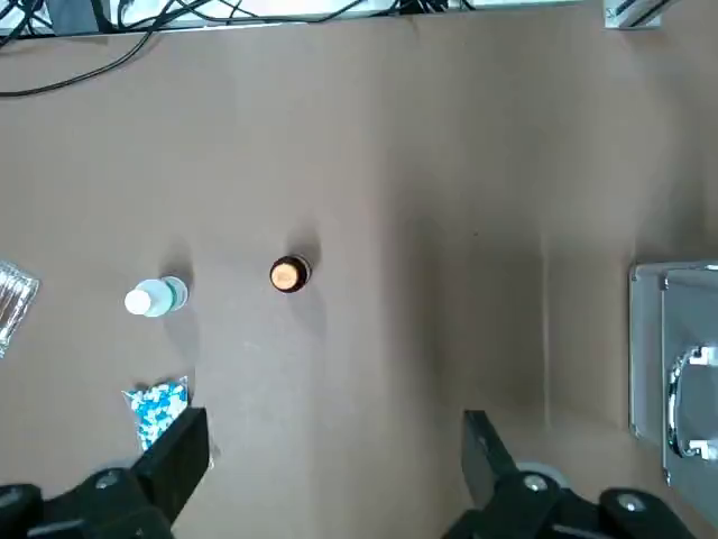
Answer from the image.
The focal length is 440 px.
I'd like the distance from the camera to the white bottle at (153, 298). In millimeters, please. 506 millimeters.
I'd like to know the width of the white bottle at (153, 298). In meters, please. 0.047 meters.
